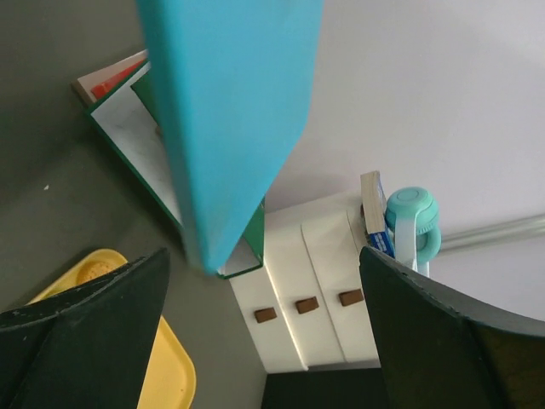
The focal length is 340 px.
[INFO] the yellow tray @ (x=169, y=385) side relative to gripper (left/right): left
[INFO] forward distance from fingertips along the gripper's axis to the yellow tray: 1.0 cm
